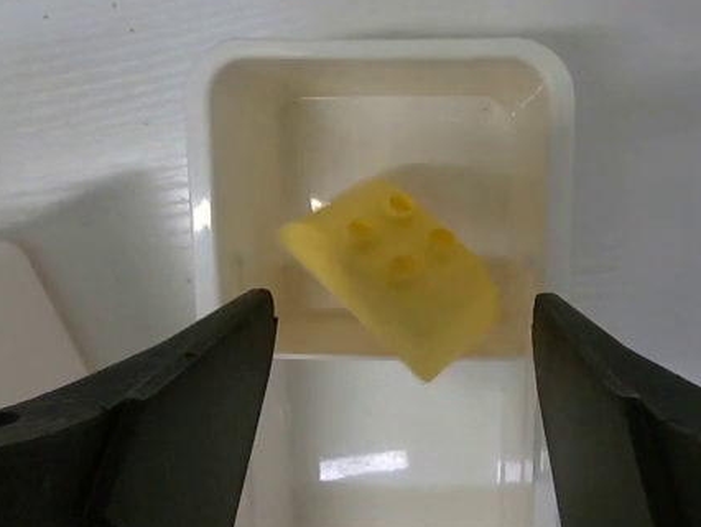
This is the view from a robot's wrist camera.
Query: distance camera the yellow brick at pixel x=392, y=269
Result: about 17.0 cm
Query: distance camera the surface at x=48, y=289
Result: about 25.0 cm
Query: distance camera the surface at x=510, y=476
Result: about 24.0 cm
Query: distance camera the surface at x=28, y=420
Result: about 8.1 cm
